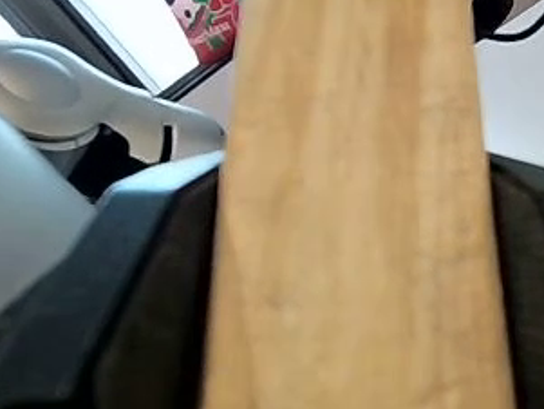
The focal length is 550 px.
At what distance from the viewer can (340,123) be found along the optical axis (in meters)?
0.084

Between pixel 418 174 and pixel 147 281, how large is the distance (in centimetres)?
4.0

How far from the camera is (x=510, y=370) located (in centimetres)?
7.0

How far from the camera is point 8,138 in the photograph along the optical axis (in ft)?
0.649

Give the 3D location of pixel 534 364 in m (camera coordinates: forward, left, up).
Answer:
(0.068, -0.033, -0.020)

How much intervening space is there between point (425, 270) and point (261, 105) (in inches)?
1.41

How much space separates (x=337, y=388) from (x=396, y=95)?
44 millimetres

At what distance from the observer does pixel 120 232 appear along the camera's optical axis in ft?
0.233

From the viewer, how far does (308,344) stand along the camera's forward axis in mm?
73

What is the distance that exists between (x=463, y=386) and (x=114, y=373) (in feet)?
0.134

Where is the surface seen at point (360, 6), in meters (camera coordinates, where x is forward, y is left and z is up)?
(0.091, -0.015, 0.034)

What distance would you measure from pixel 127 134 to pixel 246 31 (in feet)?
0.693

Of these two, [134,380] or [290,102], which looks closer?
[134,380]

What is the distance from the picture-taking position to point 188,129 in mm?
322

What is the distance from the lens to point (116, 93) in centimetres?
29.3

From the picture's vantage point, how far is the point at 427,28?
8.8cm

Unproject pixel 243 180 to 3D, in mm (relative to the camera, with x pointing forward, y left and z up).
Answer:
(82, 4, 4)

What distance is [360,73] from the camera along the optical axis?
0.086m
